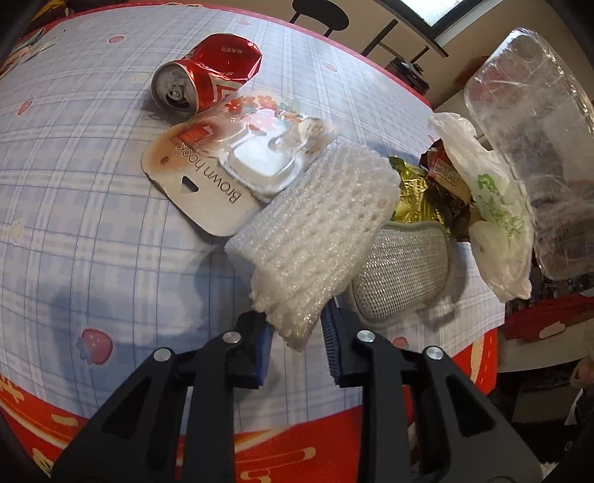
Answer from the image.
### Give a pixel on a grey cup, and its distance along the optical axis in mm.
I can't spot any grey cup.

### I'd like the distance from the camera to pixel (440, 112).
Approximately 1357 millimetres.

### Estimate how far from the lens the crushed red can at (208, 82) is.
Approximately 124 millimetres.

